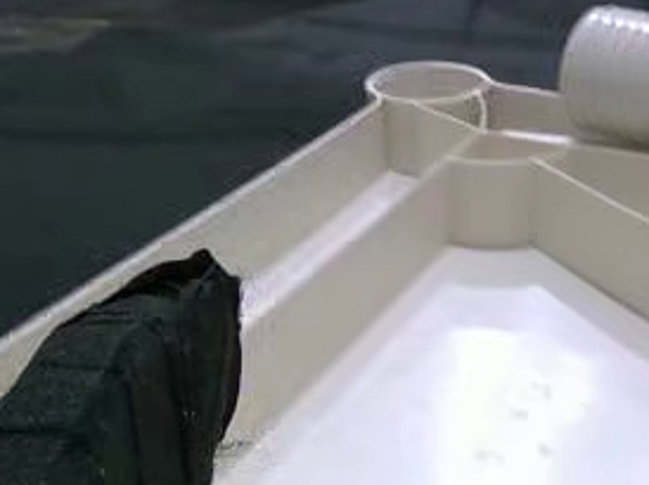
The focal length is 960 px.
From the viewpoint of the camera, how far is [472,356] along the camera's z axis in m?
0.268

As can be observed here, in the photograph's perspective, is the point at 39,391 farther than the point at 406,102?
No

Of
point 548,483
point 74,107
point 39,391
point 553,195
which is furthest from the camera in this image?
point 74,107

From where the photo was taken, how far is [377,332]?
0.281 metres

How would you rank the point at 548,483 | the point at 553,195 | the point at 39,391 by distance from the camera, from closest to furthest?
the point at 39,391, the point at 548,483, the point at 553,195

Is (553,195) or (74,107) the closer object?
(553,195)

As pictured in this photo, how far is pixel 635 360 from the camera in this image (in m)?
0.259

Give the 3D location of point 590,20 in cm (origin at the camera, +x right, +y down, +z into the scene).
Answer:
(9.4, -7.9, 32.9)

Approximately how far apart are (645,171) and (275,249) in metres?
0.127

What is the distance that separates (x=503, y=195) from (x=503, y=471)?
11.7 centimetres

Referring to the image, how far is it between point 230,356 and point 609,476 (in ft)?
0.478

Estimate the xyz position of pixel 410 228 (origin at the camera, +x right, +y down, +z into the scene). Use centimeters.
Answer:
(2.8, -0.5, 30.6)

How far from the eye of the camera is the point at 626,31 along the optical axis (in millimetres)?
320

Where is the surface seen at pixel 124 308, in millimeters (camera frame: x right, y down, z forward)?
(-18, 6, 91)

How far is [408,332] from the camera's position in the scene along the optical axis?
28.1 centimetres

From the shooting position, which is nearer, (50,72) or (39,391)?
(39,391)

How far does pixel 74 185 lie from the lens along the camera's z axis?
419 mm

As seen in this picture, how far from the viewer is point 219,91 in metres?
0.510

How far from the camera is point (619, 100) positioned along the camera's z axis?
32.2cm

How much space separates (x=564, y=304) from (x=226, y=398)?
7.96 inches

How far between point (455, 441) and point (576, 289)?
0.266 ft

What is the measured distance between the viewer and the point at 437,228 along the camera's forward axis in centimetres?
31.9

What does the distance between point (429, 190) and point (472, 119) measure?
0.074 meters
